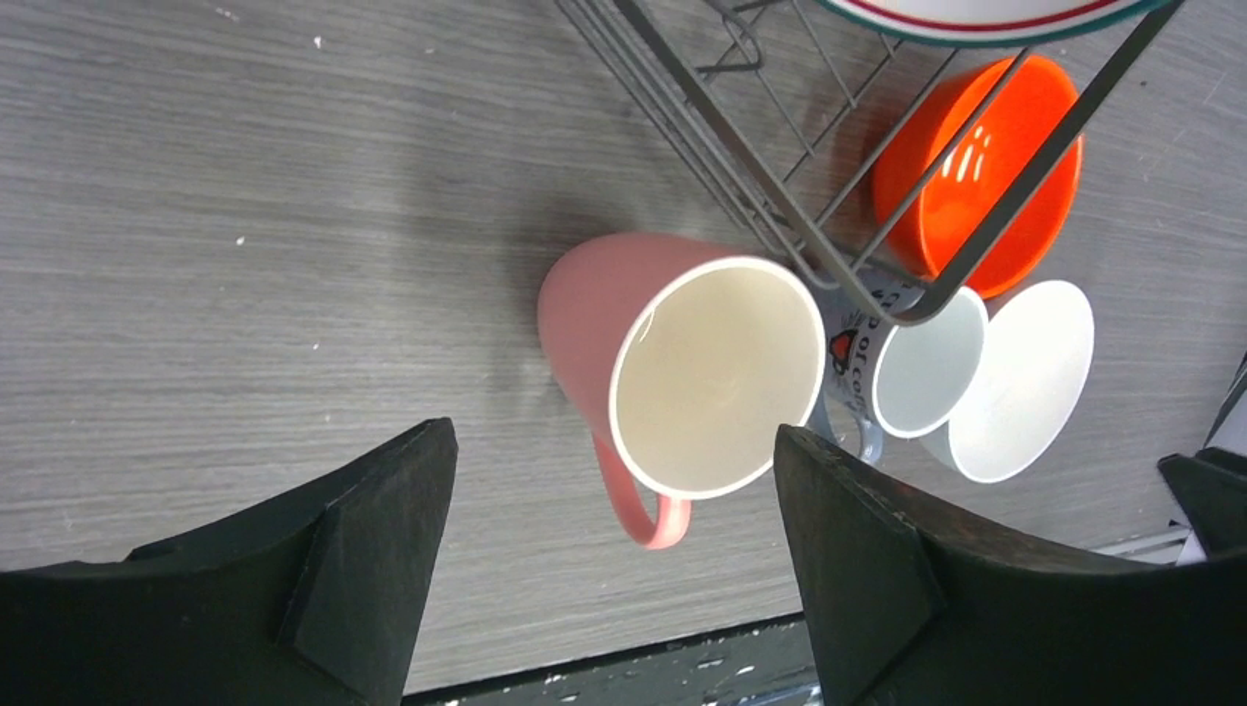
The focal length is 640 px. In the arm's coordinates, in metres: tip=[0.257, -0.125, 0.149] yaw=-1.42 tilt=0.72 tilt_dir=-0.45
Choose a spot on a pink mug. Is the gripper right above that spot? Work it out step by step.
Pink mug: at (677, 322)
Where the gripper would land: (470, 313)
Offset right in the image ≈ 0.083 m
Offset up in the image ≈ -0.007 m
Image right, in the arm's axes = (cos(yaw), sin(yaw)) = (cos(-1.42), sin(-1.42)) = (0.150, -0.989)
Image up, in the arm's axes = (-sin(yaw), cos(yaw)) = (0.989, 0.150)
Move = offset right × image right + offset up × image up = 0.083 × (0.150, -0.989) + (-0.007) × (0.989, 0.150) = (0.006, -0.083) m
Goal = tip + move = (0.257, -0.125) + (0.006, -0.083) = (0.263, -0.208) m
Length of the move = √(0.006² + (-0.083)²) = 0.083 m
Lined up (within 0.02 m)? 0.083 ≥ 0.02, so no
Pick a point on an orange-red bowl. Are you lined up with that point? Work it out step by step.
Orange-red bowl: at (1037, 96)
Where the gripper would land: (470, 313)
Offset right in the image ≈ 0.262 m
Offset up in the image ≈ 0.093 m
Image right, in the arm's axes = (cos(yaw), sin(yaw)) = (cos(-1.42), sin(-1.42)) = (0.150, -0.989)
Image up, in the arm's axes = (-sin(yaw), cos(yaw)) = (0.989, 0.150)
Move = offset right × image right + offset up × image up = 0.262 × (0.150, -0.989) + 0.093 × (0.989, 0.150) = (0.131, -0.245) m
Goal = tip + move = (0.257, -0.125) + (0.131, -0.245) = (0.388, -0.370) m
Length of the move = √(0.131² + (-0.245)²) = 0.278 m
Lined up (within 0.02 m)? 0.278 ≥ 0.02, so no
